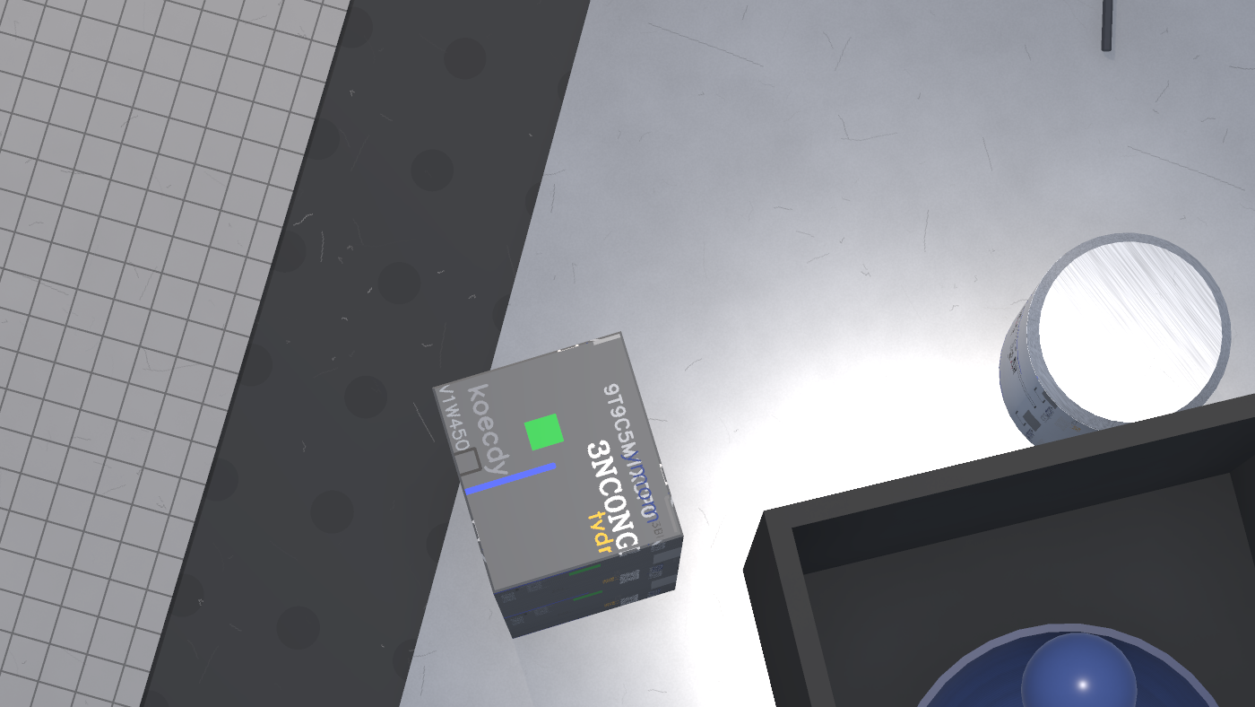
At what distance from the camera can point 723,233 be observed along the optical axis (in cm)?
145.6

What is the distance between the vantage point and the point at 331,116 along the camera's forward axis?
1.464 metres

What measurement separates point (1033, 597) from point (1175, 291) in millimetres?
153

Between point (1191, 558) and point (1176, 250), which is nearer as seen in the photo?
point (1176, 250)

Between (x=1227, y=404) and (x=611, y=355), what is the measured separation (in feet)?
0.668

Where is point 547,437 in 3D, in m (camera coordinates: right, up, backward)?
(-0.027, -0.028, -1.228)

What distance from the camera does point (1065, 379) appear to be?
1.337 meters

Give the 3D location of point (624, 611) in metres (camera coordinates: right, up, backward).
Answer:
(-0.001, -0.100, -1.435)

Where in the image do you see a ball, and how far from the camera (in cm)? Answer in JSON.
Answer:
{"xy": [1078, 674], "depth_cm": 136.4}

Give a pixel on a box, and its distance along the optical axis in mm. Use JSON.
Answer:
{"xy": [563, 484], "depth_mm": 1226}

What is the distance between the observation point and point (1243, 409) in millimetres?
1224

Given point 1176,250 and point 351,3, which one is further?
point 351,3

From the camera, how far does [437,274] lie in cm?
145.5

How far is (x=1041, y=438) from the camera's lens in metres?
1.417

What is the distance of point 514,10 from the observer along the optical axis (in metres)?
1.471

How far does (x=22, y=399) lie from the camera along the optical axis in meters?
2.175

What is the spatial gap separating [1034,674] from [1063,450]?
0.175 meters

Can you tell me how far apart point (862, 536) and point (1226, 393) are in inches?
7.88

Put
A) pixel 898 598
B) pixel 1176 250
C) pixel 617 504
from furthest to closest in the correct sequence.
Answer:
pixel 898 598
pixel 1176 250
pixel 617 504
